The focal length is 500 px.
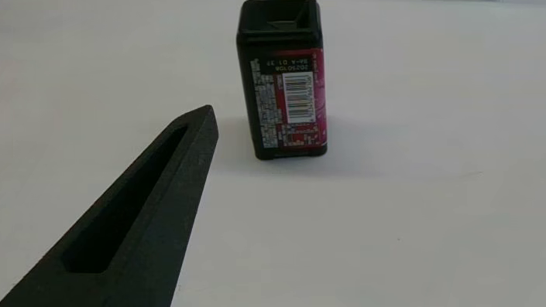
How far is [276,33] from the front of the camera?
0.799ft

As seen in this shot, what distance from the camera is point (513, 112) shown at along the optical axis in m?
0.306

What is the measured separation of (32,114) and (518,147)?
1.031ft

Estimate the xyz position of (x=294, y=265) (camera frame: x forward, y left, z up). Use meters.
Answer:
(0.255, -0.012, -0.056)

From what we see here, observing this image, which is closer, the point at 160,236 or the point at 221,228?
the point at 160,236

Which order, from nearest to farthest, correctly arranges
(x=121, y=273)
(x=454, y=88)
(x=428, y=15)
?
1. (x=121, y=273)
2. (x=454, y=88)
3. (x=428, y=15)

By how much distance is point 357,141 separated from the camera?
306 mm

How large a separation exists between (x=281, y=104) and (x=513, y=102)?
0.161m

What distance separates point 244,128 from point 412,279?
0.147 meters

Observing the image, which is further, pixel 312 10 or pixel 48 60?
pixel 48 60

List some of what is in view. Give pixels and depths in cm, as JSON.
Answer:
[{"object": "black box", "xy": [283, 79], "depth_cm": 25.8}]

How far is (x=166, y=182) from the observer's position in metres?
0.103

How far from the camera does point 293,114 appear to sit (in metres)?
0.276

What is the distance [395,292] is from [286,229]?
0.067 m

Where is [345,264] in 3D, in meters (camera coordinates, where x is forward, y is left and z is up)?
(0.251, -0.037, -0.056)

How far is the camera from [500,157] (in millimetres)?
282

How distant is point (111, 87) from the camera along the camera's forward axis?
0.373 meters

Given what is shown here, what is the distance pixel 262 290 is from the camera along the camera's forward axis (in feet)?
0.814
